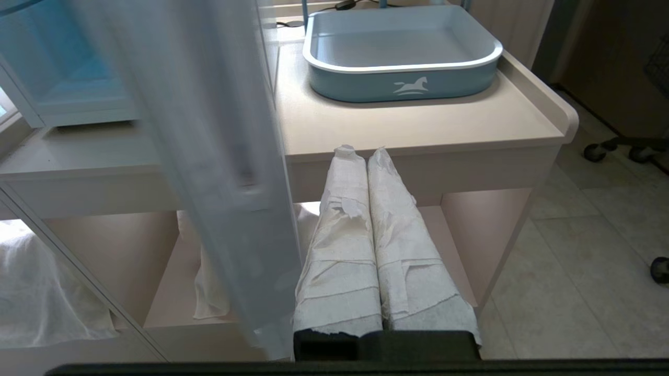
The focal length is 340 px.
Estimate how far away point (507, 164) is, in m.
0.508
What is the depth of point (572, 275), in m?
1.323
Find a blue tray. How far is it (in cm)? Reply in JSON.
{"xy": [403, 53], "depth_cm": 72.6}
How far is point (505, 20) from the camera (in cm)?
102.6
